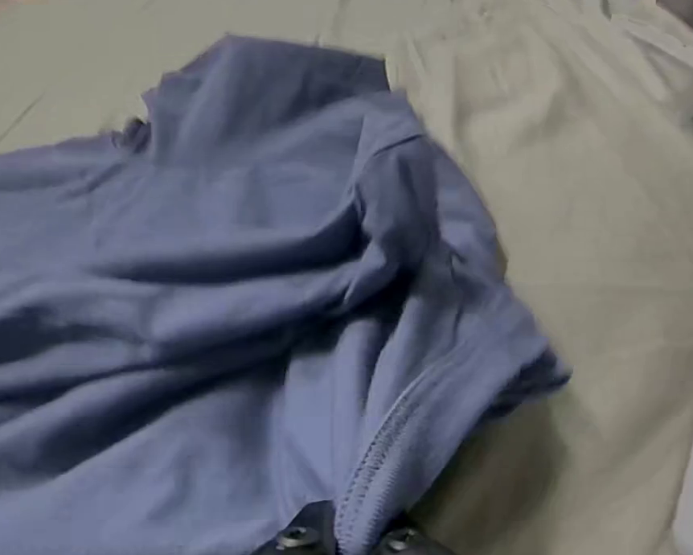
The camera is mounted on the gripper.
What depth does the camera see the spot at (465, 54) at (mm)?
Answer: It's about 380 millimetres away.
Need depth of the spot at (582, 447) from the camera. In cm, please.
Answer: The spot at (582, 447) sits about 16.0 centimetres away.
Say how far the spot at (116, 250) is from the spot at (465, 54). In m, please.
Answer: About 0.344 metres apart.
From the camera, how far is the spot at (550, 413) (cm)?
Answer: The spot at (550, 413) sits about 17.0 centimetres away.
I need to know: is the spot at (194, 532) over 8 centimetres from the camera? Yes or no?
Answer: yes
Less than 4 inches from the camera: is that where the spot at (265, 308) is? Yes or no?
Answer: no
